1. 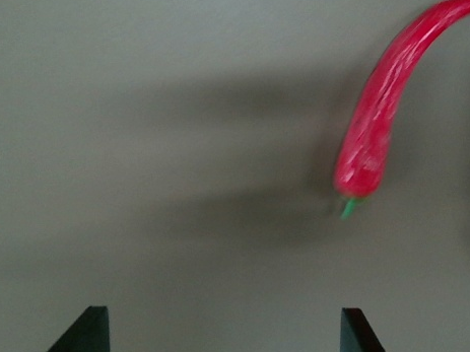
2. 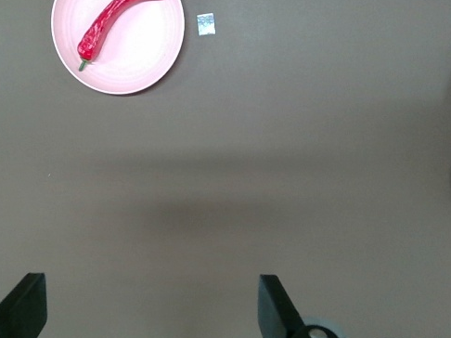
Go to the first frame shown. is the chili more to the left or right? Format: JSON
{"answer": "right"}
